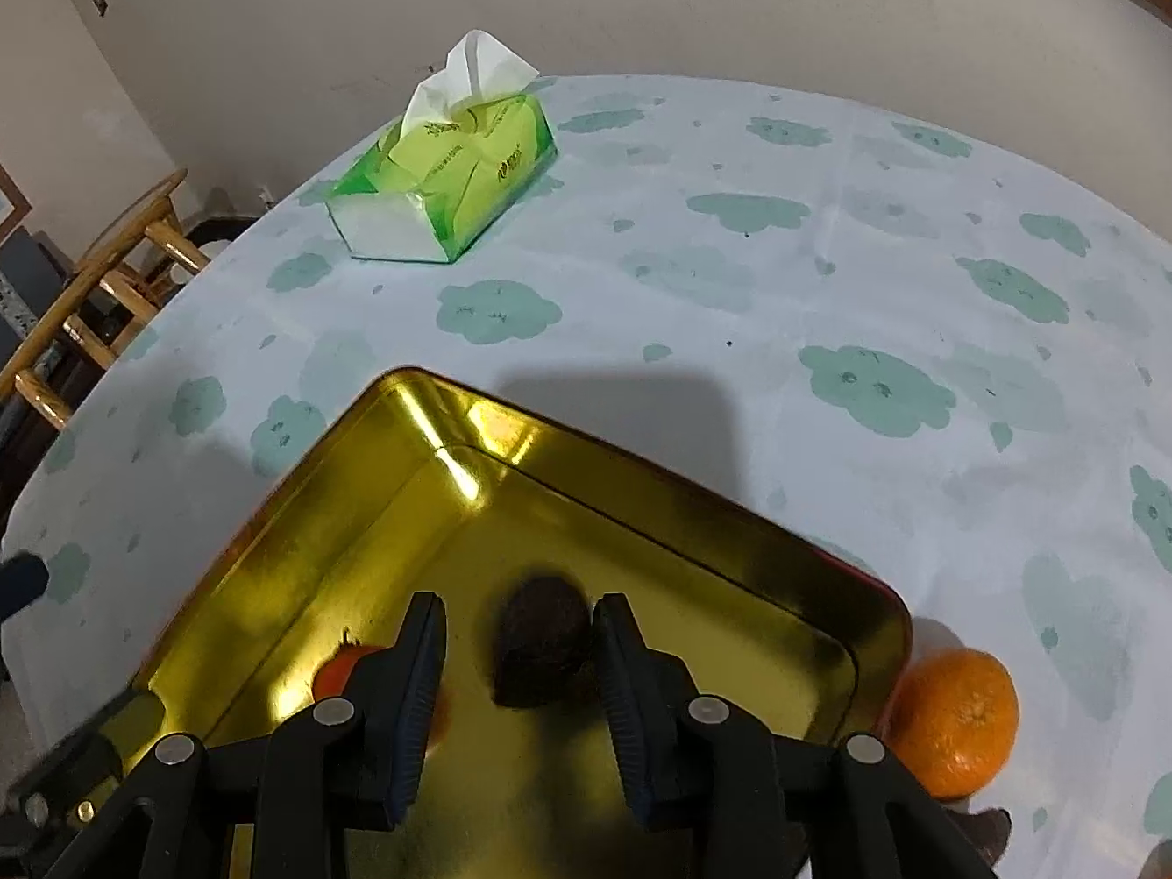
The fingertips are 0.038 metres off the tabletop.
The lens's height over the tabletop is 0.161 metres.
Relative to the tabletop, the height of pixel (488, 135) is 0.046 metres.
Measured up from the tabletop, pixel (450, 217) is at 0.024 metres.
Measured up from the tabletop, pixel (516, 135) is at 0.039 metres.
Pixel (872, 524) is 0.000 metres above the tabletop.
